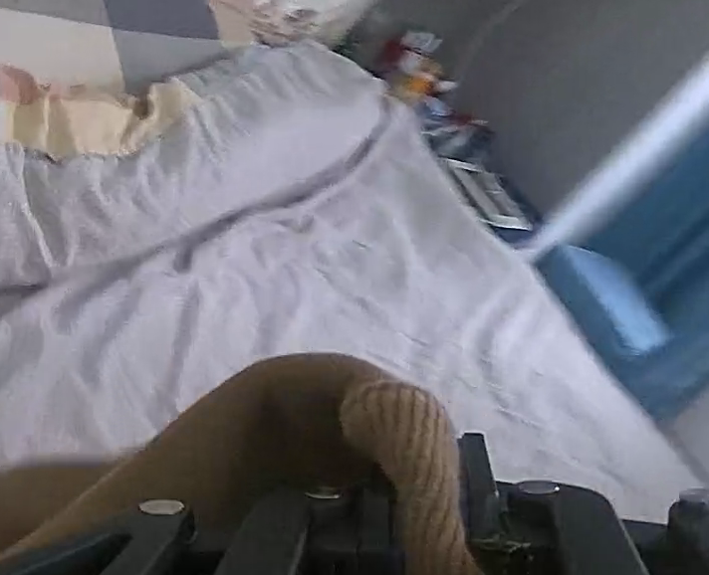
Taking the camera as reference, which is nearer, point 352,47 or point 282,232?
point 282,232

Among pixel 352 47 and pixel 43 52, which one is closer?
pixel 43 52

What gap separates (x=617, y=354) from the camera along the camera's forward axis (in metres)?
1.65

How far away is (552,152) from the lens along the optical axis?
5.071ft

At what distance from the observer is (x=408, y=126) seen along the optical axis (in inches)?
38.94

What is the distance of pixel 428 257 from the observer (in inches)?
34.23

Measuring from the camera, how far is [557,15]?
147.6 centimetres

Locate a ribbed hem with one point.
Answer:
(408,449)

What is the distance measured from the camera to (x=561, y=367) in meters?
0.91

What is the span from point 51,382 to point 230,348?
0.573ft

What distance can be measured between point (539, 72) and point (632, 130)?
0.24m

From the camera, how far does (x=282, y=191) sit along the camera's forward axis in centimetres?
70.6

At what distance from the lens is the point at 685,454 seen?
2.30 m

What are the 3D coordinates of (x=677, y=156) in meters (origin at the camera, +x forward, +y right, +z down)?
(2.110, 0.973, -0.401)

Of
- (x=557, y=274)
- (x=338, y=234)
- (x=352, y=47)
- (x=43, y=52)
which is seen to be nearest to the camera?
(x=43, y=52)

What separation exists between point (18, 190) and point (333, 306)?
1.125 ft

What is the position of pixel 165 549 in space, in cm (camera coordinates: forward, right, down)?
(8.6, -2.4, 3.2)

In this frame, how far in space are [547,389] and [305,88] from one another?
441 mm
